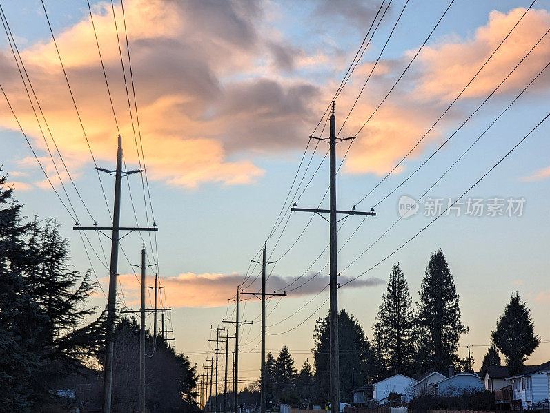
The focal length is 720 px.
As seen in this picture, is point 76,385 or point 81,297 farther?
point 76,385

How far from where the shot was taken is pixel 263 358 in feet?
169

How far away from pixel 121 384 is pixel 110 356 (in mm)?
36121

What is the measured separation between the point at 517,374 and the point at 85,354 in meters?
50.2

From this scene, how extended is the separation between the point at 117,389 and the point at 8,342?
121 feet

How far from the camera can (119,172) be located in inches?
1293

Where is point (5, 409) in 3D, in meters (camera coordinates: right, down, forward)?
(-11.48, 8.62, 30.66)

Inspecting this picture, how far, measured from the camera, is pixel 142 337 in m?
54.3

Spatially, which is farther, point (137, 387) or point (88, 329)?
point (137, 387)

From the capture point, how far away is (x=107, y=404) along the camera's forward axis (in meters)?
29.5

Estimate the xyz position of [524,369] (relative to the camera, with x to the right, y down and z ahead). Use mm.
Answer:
(25365, 16570, 73112)

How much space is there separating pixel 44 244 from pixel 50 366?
6.35 metres

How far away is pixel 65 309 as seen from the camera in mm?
37318

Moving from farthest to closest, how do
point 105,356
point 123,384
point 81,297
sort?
1. point 123,384
2. point 81,297
3. point 105,356

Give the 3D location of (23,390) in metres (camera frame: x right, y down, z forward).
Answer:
(-11.54, 8.45, 33.10)

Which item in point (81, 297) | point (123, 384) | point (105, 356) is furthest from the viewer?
point (123, 384)

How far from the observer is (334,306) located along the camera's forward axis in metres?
26.3

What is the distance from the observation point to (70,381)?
47100 mm

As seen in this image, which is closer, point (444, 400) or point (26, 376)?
point (26, 376)

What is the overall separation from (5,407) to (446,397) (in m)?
48.3

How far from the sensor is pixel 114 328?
32.7m

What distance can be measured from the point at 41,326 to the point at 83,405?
28.6m

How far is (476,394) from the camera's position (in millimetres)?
71365
